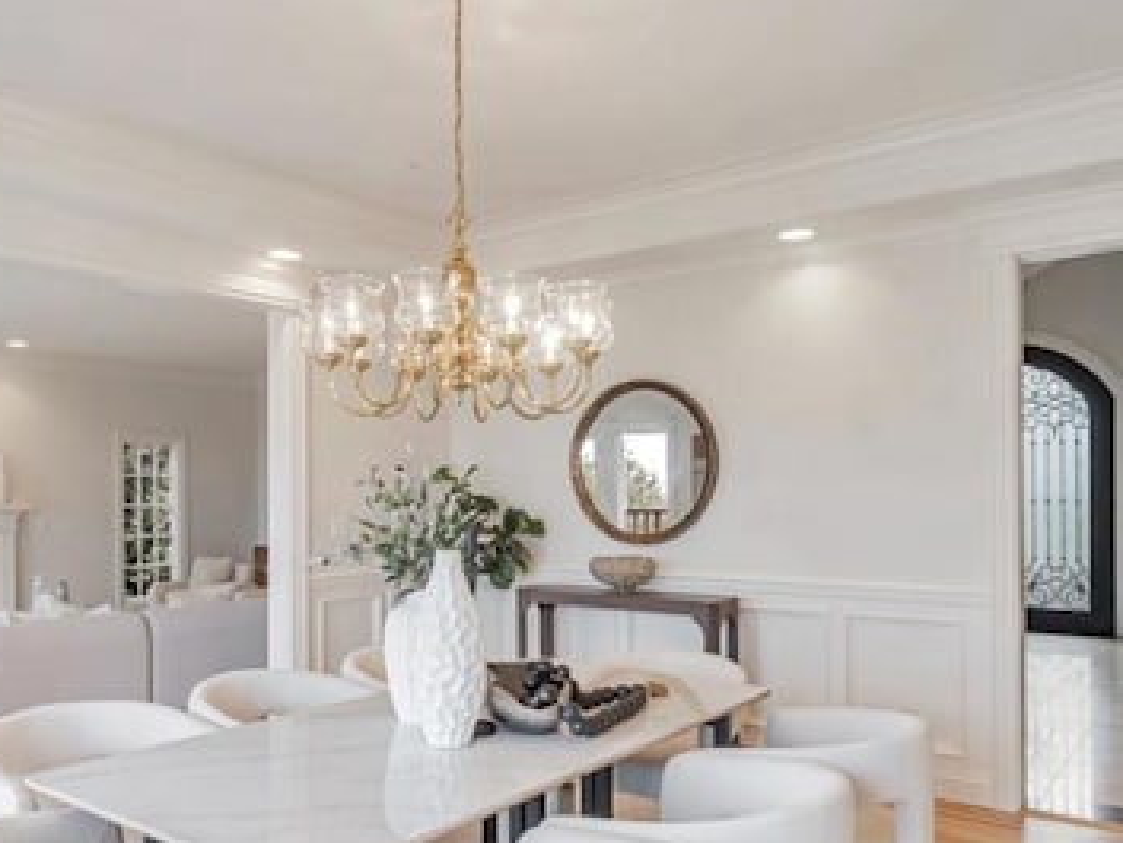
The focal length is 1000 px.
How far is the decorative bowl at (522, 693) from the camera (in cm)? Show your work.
Endpoints: (487, 695), (565, 695)
Real size ≈ 19.7 cm
Size in pixels = 565 − 487 = 78 px
Distance = focal length × real size ÷ size in pixels = 1000 × 19.7 ÷ 78 = 252.6 cm
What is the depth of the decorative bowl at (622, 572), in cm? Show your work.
Endpoints: (587, 567), (657, 567)
Real size ≈ 34.7 cm
Size in pixels = 657 − 587 = 70 px
Distance = focal length × real size ÷ size in pixels = 1000 × 34.7 ÷ 70 = 495.7 cm
